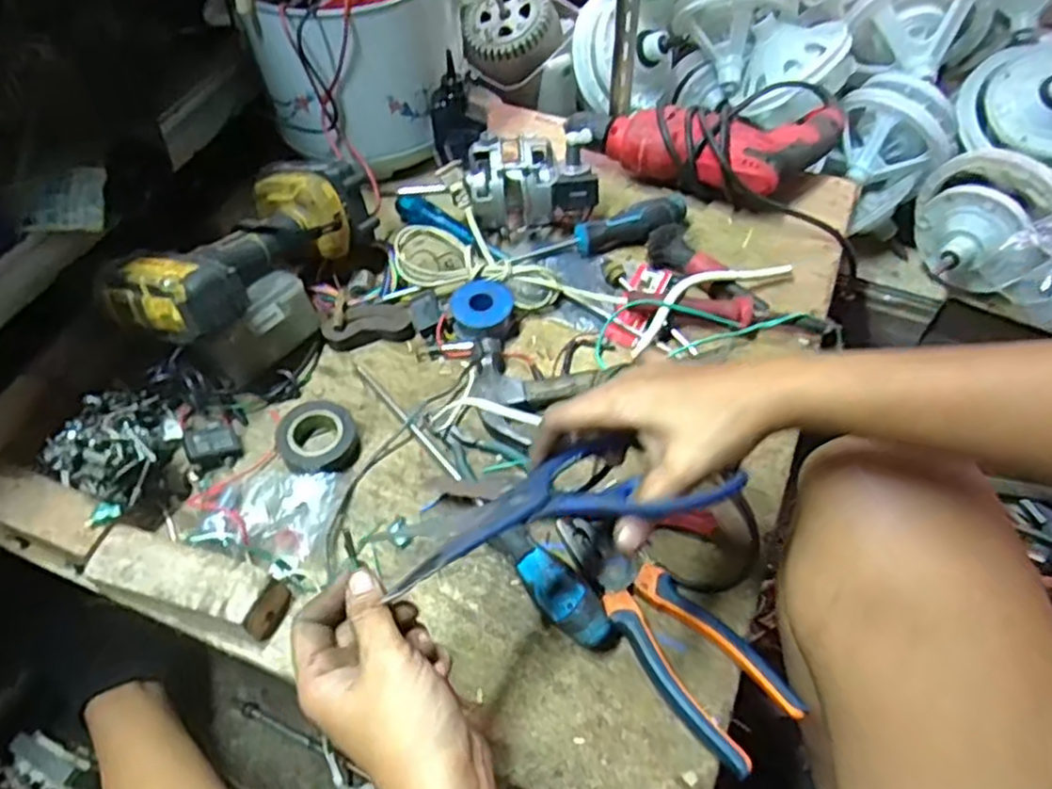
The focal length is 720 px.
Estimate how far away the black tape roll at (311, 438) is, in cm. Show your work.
Opposite edges: (274, 437), (360, 437)
Physical size: about 6.7 cm
Size in pixels = 360 - 274 = 86 px
Depth = focal length * physical size / size in pixels = 720 * 6.7 / 86 = 56.1 cm
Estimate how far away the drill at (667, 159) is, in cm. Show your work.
Opposite edges: (563, 130), (844, 126)
Physical size: about 28.7 cm
Size in pixels = sqrt((844 - 563)^2 + (130 - 126)^2) = 281 px
Depth = focal length * physical size / size in pixels = 720 * 28.7 / 281 = 73.5 cm
